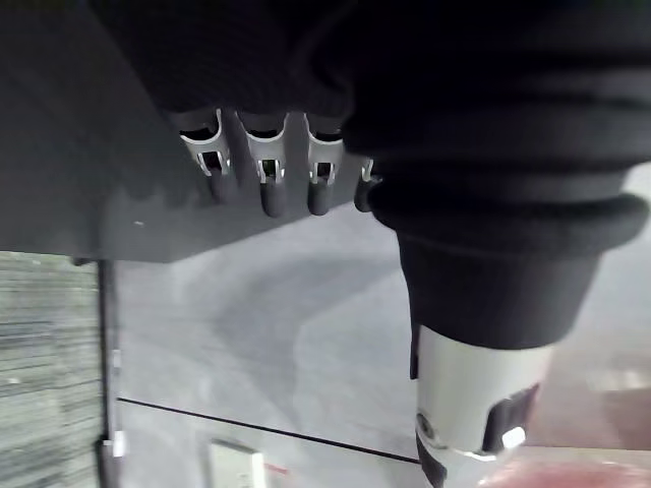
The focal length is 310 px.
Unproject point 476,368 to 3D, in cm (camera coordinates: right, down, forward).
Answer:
(3.7, 2.9, 7.9)

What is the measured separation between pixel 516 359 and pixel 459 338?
1.5cm

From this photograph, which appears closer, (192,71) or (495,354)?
(192,71)

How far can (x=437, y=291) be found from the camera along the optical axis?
0.230 feet

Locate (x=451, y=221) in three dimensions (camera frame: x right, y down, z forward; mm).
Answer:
(20, -6, 51)

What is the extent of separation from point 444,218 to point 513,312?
32mm

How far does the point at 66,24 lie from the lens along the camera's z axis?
0.283 feet

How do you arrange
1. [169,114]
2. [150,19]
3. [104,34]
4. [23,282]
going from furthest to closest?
[23,282], [104,34], [169,114], [150,19]

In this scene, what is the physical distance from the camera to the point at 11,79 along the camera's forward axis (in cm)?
9.9

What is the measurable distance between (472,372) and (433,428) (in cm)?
4.3

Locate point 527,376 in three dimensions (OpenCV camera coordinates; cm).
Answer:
(5.3, 3.3, 8.3)

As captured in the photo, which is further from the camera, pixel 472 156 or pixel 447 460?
pixel 447 460

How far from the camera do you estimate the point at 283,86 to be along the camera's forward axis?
0.05m

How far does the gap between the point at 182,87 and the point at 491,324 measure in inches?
3.12

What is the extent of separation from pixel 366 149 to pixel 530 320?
0.171 ft

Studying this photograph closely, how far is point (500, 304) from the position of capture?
6.6 centimetres

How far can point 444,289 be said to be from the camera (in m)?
0.07

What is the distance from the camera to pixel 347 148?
75 mm

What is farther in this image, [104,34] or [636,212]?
[104,34]

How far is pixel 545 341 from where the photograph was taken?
2.96 inches

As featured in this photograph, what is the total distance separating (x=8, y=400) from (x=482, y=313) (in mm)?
726

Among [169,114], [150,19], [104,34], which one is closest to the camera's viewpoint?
[150,19]

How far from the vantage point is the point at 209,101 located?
0.190 feet
